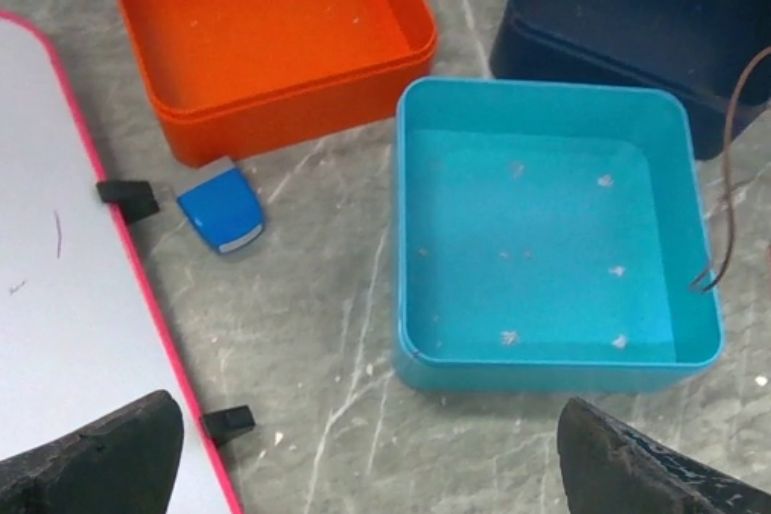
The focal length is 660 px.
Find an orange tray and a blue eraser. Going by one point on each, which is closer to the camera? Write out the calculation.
Orange tray: pixel (282, 40), depth ~ 46.8 cm
Blue eraser: pixel (219, 206), depth ~ 40.3 cm
Comparison: 40.3 < 46.8
Closer to the camera: blue eraser
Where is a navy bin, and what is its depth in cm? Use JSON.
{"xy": [618, 20], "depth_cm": 50.3}
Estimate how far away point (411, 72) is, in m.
0.419
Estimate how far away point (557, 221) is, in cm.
44.2
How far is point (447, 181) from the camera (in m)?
0.444
